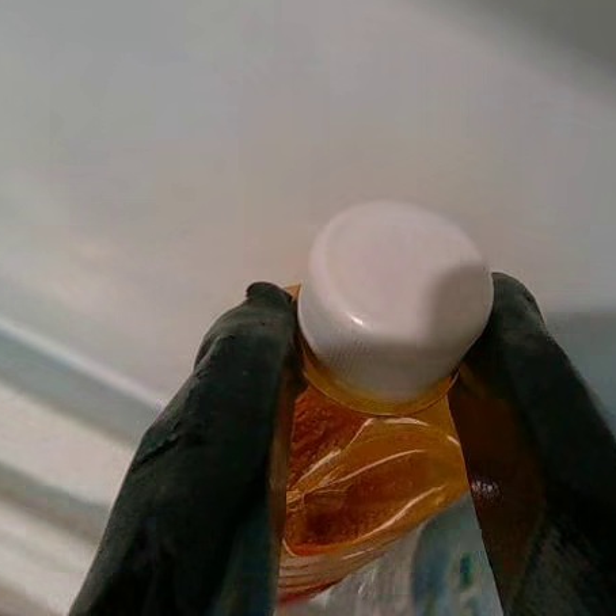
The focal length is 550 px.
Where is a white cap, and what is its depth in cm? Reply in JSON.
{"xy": [398, 286], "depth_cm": 7.7}
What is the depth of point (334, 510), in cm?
10.9
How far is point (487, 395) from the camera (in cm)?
7.5
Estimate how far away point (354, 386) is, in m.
0.082
